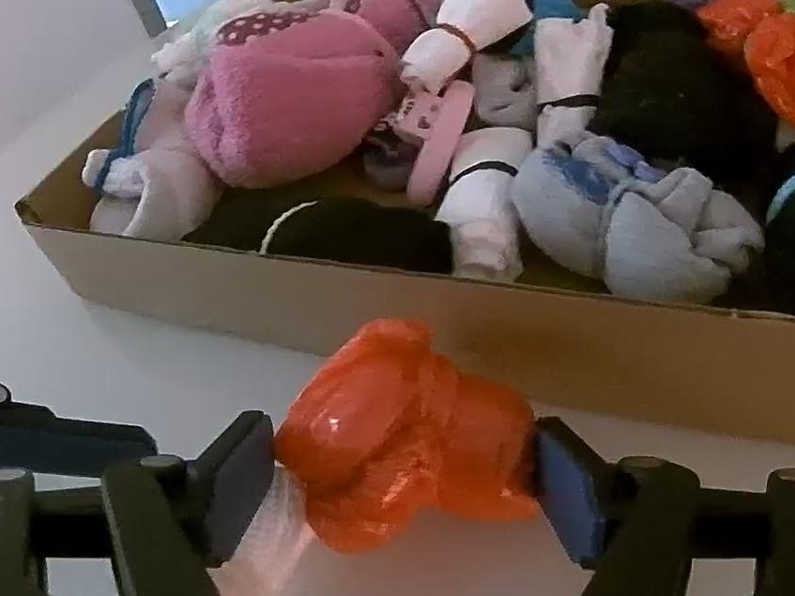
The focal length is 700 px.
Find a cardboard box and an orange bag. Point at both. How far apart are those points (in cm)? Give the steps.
Cardboard box: at (716, 370), depth ≈ 14.0 cm
Orange bag: at (388, 434), depth ≈ 13.0 cm
Offset in the image plane ≈ 7.2 cm
Depth offset = 14.0 − 13.0 = 1.0 cm
Distance = √(offset in the image plane² + depth offset²) = √(7.2² + 1.0²) = 7.3 cm
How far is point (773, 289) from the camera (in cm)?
15.8
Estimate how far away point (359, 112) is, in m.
0.256
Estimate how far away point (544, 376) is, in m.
0.170
